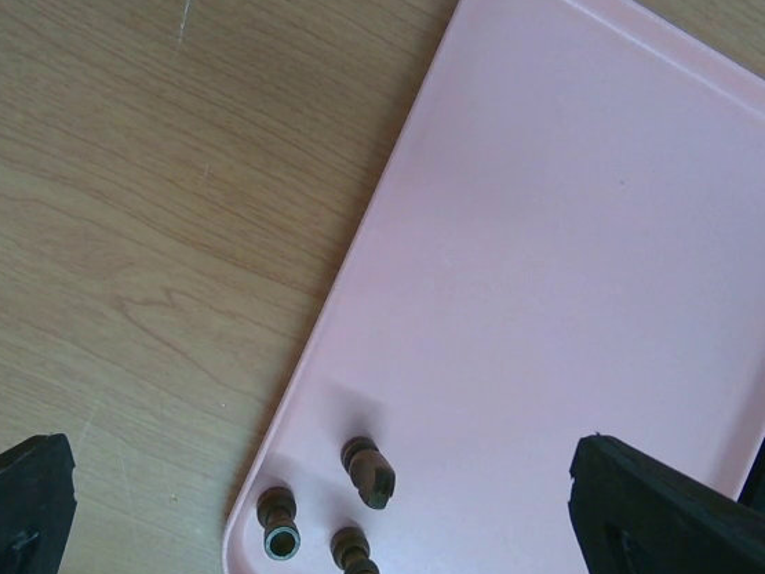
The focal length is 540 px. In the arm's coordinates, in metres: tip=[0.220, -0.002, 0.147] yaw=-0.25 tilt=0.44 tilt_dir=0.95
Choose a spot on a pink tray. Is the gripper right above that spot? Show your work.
Pink tray: at (552, 279)
Spot straight below the gripper: (268, 348)
Gap right in the picture ≈ 0.129 m
Gap up in the picture ≈ 0.029 m
Picture right, in the arm's axes = (cos(yaw), sin(yaw)) = (cos(-0.25), sin(-0.25)) = (0.969, -0.247)
Picture up, in the arm's axes = (-sin(yaw), cos(yaw)) = (0.247, 0.969)
Move = gap right * picture right + gap up * picture up = 0.129 * (0.969, -0.247) + 0.029 * (0.247, 0.969) = (0.132, -0.004) m
Target = tip + move = (0.220, -0.002) + (0.132, -0.004) = (0.352, -0.006) m
Length of the move = sqrt(0.132^2 + (-0.004)^2) = 0.132 m
Lined up (within 0.02 m)? 0.132 >= 0.02, so no
